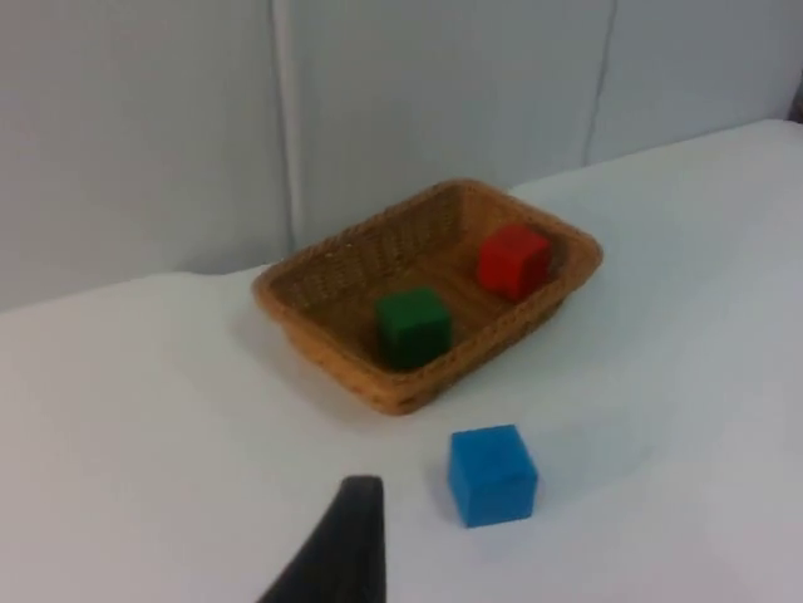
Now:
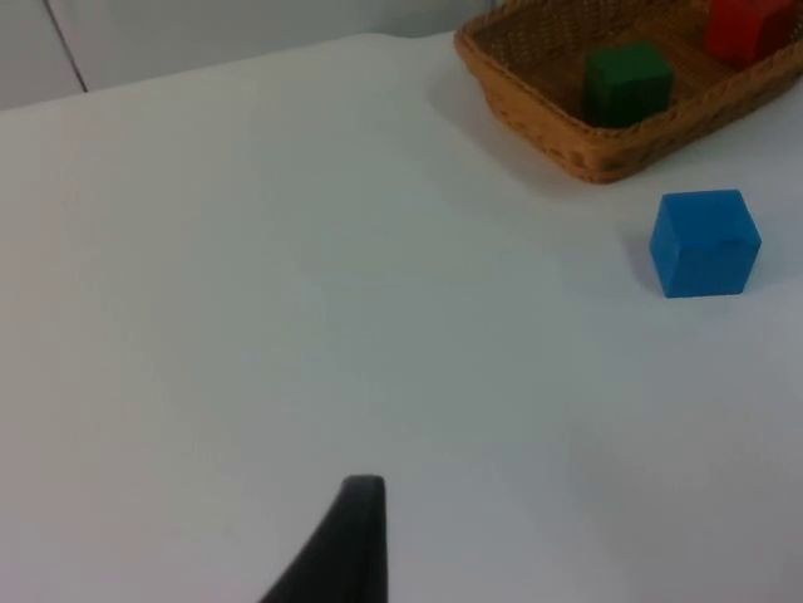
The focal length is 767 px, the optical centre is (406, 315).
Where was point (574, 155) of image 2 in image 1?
[370, 395]
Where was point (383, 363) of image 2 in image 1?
out of view
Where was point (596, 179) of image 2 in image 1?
[394, 412]
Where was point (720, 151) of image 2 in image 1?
[500, 376]
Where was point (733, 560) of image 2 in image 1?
out of view
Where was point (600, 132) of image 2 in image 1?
[391, 378]
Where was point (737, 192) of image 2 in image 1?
[513, 428]
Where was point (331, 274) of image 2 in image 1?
[133, 539]
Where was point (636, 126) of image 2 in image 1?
[422, 370]
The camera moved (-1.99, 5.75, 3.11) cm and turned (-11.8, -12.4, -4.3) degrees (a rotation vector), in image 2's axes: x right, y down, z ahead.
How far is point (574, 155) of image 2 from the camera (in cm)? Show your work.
In image 1: (370, 395)
Lens distortion: small
Corrected for the turn = (370, 395) rotated by (11.8, 12.4, 4.3) degrees = (538, 239)
Disparity in y = 239 - 155 = 84 px
Pixels from centre = 239 - 315 = -76 px
Depth = (focal length × move down - pixels from centre × move ahead) / disparity = (767 × 5.75 - (-76) × 3.11) / 84 = (4410.25 - (-236.36)) / 84 = 4646.61 / 84 = 55.3 cm
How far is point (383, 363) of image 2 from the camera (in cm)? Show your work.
In image 1: out of view, so can't triangulate
Estimated depth ≈ 49.4 cm
